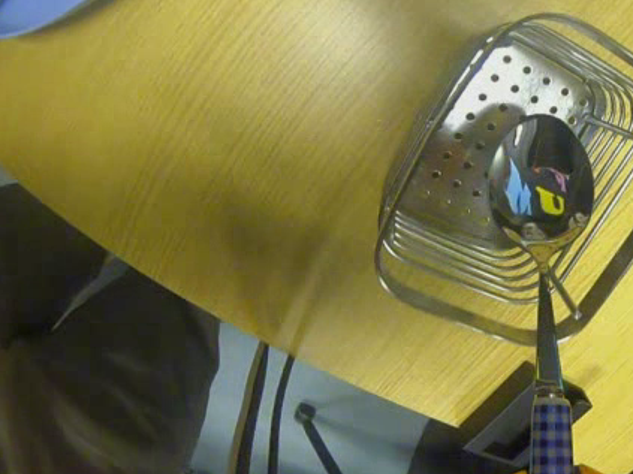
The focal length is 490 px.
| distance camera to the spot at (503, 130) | 8 in |
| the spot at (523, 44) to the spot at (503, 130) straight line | 2 in |
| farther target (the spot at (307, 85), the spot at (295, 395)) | the spot at (295, 395) |
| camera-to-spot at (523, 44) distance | 8 in |
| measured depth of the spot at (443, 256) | 9 in |
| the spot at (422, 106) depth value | 9 in |
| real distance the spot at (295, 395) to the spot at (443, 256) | 35 in |
